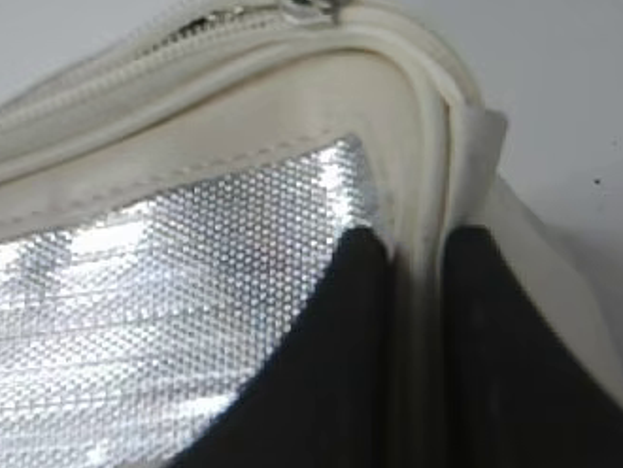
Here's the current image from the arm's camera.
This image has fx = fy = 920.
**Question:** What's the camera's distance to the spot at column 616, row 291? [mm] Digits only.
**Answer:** 216

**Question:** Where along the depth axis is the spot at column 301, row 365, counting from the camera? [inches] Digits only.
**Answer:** 3.5

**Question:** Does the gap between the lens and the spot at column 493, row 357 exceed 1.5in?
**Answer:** yes

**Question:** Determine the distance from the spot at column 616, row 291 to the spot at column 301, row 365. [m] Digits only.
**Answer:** 0.146

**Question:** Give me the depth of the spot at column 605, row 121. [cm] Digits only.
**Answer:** 22.7

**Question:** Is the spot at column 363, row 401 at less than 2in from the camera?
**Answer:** no

